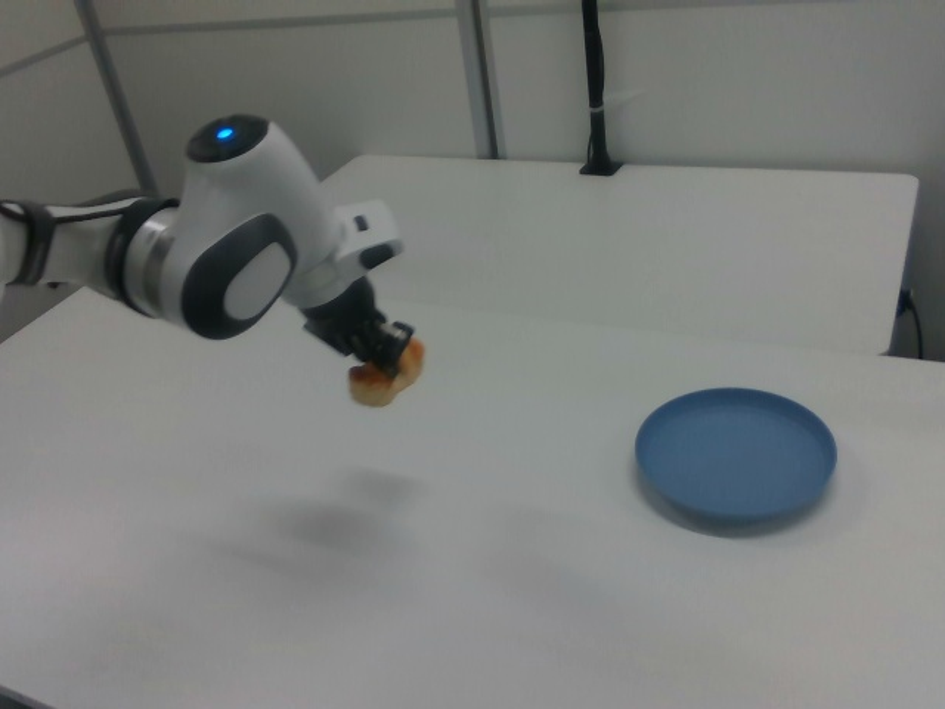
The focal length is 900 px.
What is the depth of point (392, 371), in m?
0.977
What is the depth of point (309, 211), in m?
0.760
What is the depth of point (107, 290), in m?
0.761
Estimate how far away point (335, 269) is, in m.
0.812
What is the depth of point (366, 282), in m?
0.874
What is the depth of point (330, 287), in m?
0.819
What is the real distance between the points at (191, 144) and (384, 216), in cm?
18.8
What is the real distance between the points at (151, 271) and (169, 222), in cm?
4.4
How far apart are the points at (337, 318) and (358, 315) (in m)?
0.022
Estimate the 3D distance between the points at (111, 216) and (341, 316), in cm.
22.3
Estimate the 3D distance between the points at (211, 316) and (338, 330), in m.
0.180
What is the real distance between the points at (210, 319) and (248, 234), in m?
0.075
